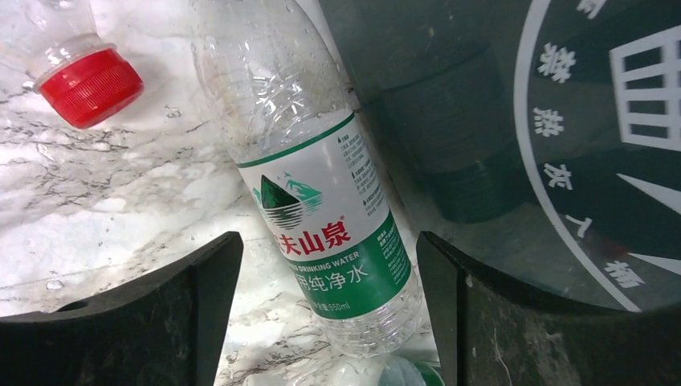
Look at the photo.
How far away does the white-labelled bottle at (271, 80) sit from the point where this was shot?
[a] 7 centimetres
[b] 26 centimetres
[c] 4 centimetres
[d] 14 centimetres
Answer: d
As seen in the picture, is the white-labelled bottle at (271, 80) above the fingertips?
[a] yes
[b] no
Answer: a
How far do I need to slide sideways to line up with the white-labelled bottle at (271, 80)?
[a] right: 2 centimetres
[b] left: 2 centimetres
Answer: b
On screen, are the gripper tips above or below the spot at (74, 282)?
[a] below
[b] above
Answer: b
